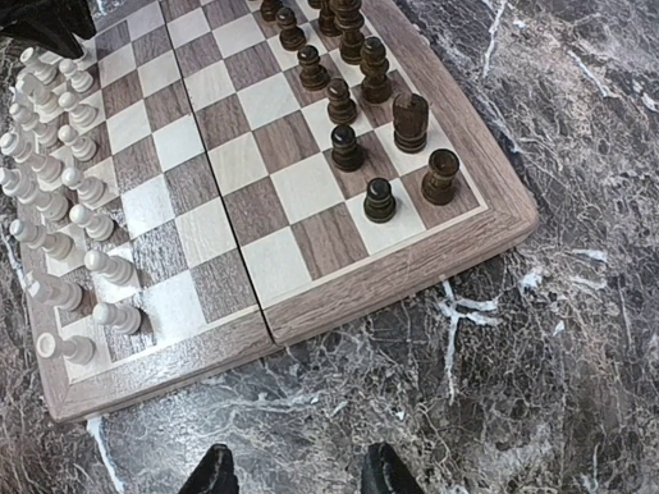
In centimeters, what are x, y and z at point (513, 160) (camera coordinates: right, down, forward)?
(10.9, -5.0, 24.0)

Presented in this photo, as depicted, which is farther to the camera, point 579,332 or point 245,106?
point 245,106

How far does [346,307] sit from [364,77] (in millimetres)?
118

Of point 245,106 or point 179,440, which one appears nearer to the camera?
point 179,440

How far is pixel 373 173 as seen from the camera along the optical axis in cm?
21.8

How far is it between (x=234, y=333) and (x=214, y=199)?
7.2 cm

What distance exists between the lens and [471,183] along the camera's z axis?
210 millimetres

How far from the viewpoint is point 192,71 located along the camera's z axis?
254mm

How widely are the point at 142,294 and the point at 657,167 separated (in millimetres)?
321

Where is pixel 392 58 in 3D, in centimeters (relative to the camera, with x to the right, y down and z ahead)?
(3.7, -10.8, 23.6)

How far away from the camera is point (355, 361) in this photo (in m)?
0.220

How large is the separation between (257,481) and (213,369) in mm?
68

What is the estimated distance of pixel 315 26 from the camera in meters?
0.251

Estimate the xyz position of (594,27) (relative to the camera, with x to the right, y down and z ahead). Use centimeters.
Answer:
(20.2, -16.2, 26.1)

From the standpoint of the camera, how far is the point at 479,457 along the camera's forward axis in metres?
0.199

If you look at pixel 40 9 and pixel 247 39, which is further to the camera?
pixel 247 39

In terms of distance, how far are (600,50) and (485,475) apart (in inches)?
11.33

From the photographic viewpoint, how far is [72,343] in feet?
0.659

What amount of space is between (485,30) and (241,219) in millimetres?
212

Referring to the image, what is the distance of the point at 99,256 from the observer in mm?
201

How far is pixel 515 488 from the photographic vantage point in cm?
19.1
